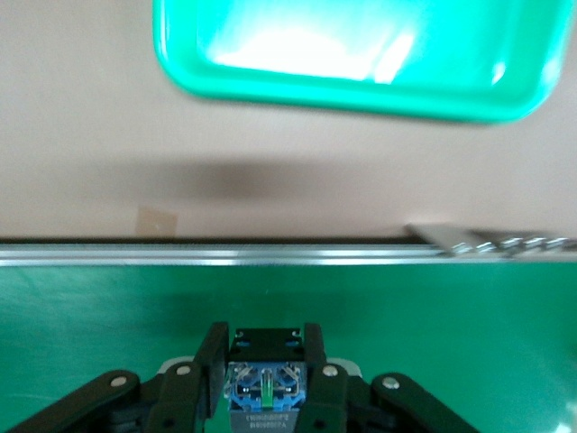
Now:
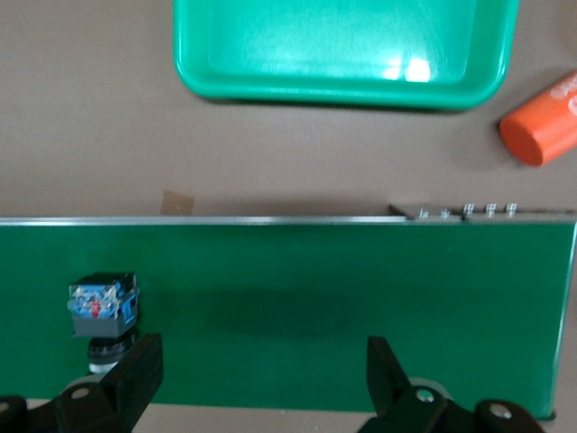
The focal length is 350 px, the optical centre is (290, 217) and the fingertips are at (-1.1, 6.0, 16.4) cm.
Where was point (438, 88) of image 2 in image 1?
[473, 98]
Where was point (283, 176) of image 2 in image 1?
[286, 191]
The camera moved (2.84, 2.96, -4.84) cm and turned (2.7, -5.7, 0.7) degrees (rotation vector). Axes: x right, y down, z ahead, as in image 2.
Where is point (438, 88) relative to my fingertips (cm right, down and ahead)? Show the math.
Same point in image 1: (473, 98)
Lens distortion: small
Corrected for the turn = (473, 98) rotated by (-2.7, 5.7, -0.7) degrees = (515, 107)
Shift in x = 515 - 438 = 77 px
Pixels from centre = 515 - 290 = 225 px
Depth = (focal length · move right - pixels from centre · move ahead) / shift = (350 · 2.84 - 225 · (-4.84)) / 77 = (994 - (-1089)) / 77 = 2083 / 77 = 27.1 cm
Right of the camera ≈ 11.5 cm
Down from the camera ≈ -10.1 cm
Offset = (right, down, depth) - fingertips = (11.5, -10.1, 27.1) - (-1.1, 6.0, 16.4) = (12.6, -16.1, 10.7) cm
Between the fingers? no
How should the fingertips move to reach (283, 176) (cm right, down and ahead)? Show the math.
Same point in image 1: (286, 191)
Lens distortion: small
Corrected for the turn = (286, 191) rotated by (-2.7, 5.7, -0.7) degrees = (321, 207)
Shift in x = 321 - 283 = 38 px
Pixels from centre = 321 - 290 = 31 px
Depth = (focal length · move right - pixels from centre · move ahead) / shift = (350 · 2.84 - 31 · (-4.84)) / 38 = (994 - (-150.04)) / 38 = 1144.04 / 38 = 30.1 cm
Right of the camera = (x - centre x) · depth / focal length = (283 - 290) · 30.1 / 350 = -0.6 cm
Down from the camera = (y - centre y) · depth / focal length = (176 - 217) · 30.1 / 350 = -3.5 cm
Offset = (right, down, depth) - fingertips = (-0.6, -3.5, 30.1) - (-1.1, 6.0, 16.4) = (0.5, -9.5, 13.7) cm
Between the fingers? no
